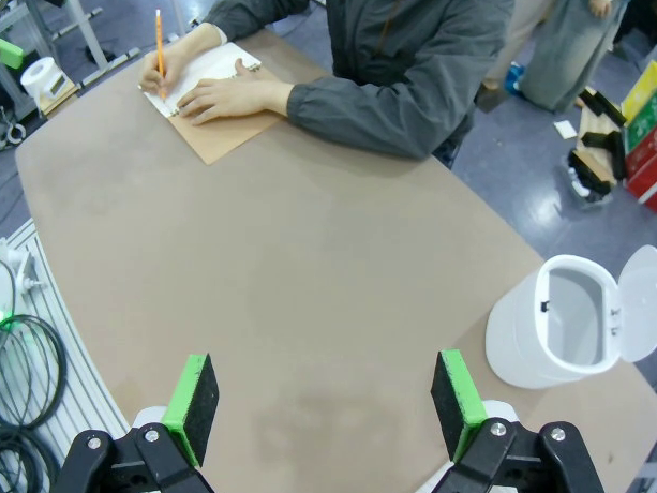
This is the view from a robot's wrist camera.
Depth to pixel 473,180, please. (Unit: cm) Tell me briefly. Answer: The range from the camera to pixel 473,180 is 169 cm.
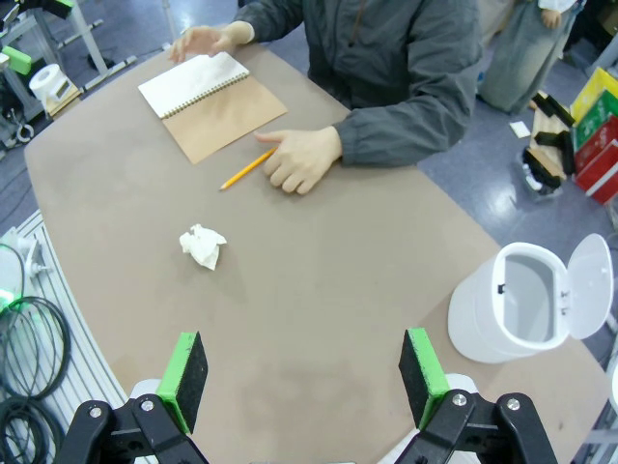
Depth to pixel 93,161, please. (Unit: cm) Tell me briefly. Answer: The range from the camera to pixel 93,161 is 58 cm.
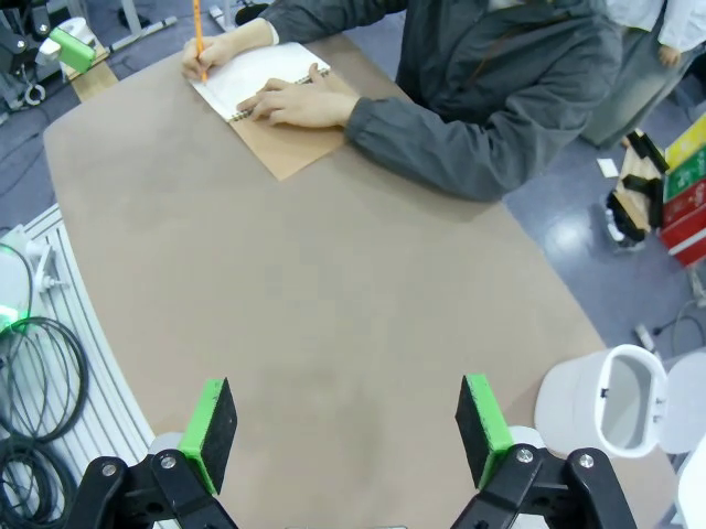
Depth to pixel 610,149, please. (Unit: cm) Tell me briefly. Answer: The range from the camera to pixel 610,149 is 189 cm.
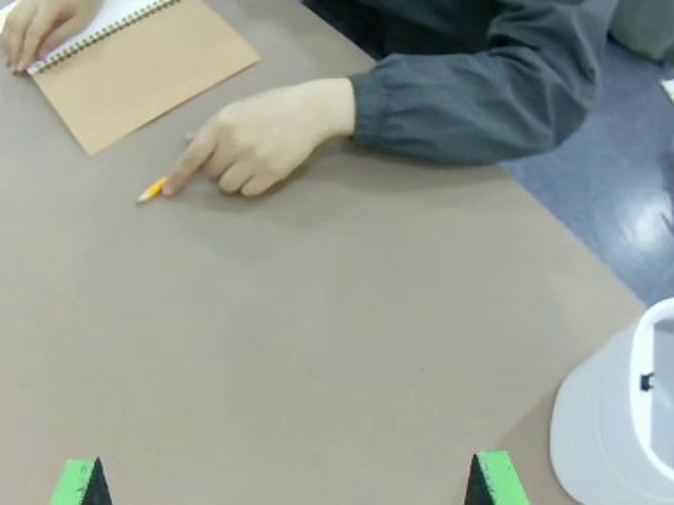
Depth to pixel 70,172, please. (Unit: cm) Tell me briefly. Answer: The range from the camera to pixel 70,172 is 57 cm.
